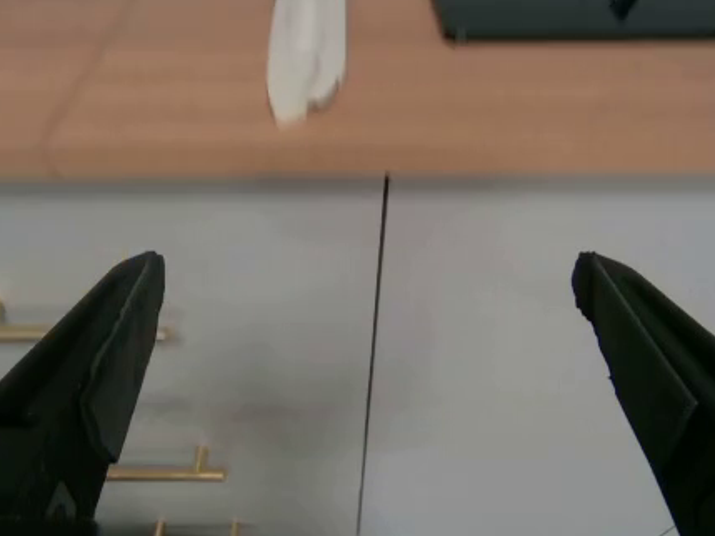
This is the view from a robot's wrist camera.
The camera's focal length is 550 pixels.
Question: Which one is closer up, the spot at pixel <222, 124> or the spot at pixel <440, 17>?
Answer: The spot at pixel <222, 124>, I think.

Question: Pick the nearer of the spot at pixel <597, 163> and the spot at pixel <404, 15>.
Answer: That would be the spot at pixel <597, 163>.

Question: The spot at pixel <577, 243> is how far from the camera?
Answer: Maybe 29.9 cm.

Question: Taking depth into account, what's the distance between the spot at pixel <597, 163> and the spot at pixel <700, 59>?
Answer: approx 9.2 cm

